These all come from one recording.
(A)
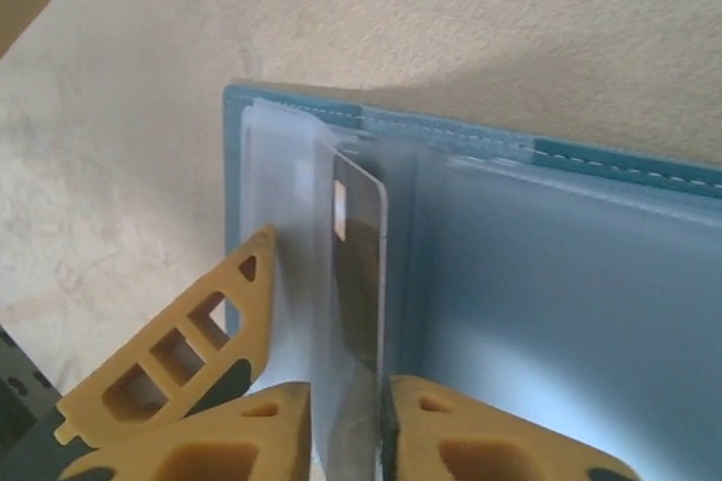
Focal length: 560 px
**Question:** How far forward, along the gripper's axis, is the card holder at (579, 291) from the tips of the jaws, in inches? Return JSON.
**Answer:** {"estimate_in": 0.4}

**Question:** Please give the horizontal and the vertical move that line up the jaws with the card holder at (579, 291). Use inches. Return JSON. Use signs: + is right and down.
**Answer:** {"right_in": 1.5, "down_in": -0.7}

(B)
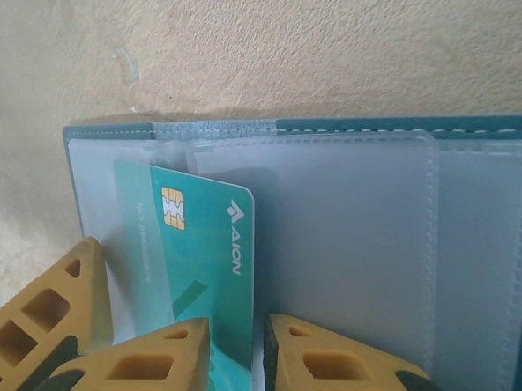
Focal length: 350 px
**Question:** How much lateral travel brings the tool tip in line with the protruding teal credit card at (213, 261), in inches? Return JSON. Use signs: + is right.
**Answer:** {"right_in": -0.3}

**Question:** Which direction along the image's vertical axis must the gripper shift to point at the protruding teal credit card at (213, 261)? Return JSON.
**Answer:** {"estimate": "up"}

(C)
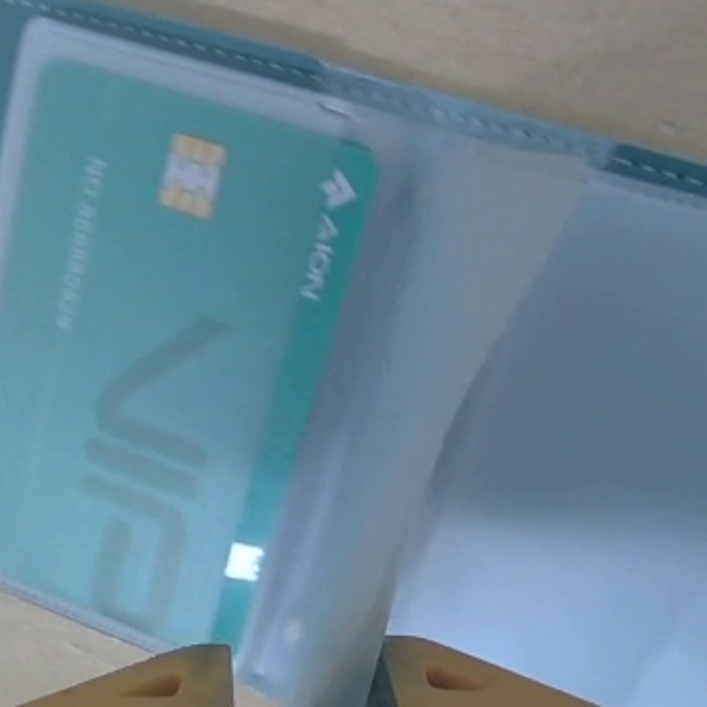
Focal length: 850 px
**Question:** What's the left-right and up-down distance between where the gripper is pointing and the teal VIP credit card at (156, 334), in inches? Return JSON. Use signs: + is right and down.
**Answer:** {"right_in": -1.0, "down_in": -0.6}

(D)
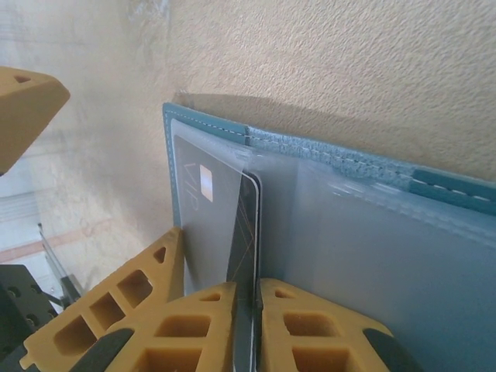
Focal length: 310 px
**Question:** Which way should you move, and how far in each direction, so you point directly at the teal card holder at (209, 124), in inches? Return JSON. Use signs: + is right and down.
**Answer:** {"right_in": -0.5, "down_in": -1.7}

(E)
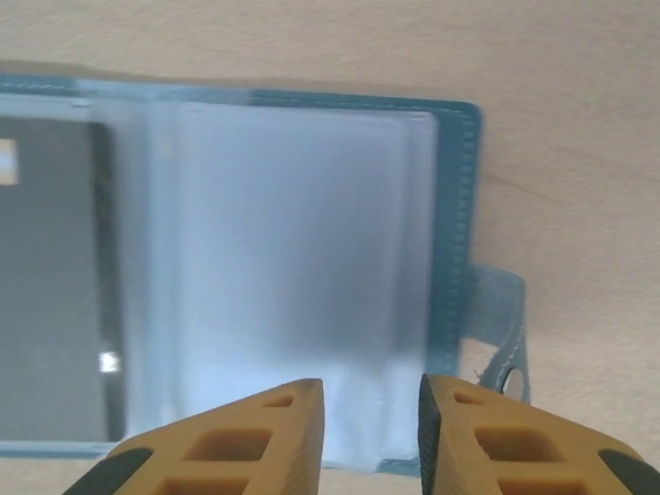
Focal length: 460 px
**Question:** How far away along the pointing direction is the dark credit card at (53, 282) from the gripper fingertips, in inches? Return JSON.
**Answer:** {"estimate_in": 1.2}

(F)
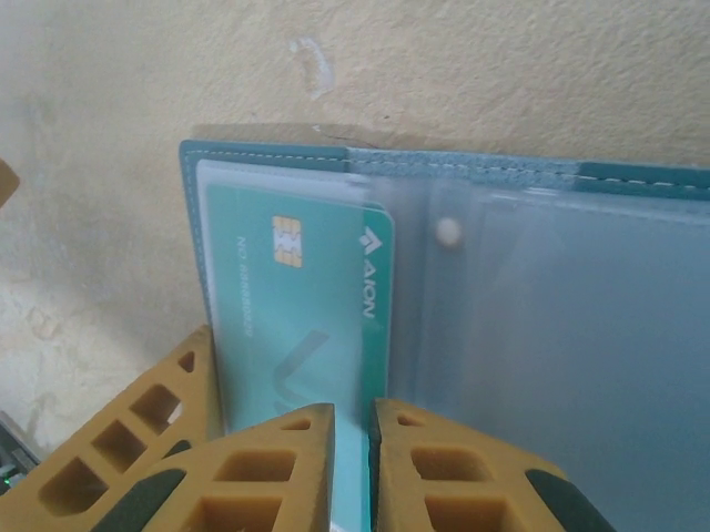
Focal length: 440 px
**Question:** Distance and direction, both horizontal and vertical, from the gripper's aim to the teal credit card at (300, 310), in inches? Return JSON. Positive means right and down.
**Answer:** {"right_in": -0.5, "down_in": -0.7}

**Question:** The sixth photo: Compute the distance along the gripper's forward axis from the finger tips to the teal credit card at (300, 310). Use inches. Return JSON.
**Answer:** {"estimate_in": 0.7}

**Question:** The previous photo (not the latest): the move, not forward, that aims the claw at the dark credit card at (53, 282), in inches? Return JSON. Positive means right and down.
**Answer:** {"right_in": -3.3, "down_in": -0.3}

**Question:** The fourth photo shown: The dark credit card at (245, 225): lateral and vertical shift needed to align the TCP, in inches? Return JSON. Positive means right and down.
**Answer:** {"right_in": 0.0, "down_in": -0.8}

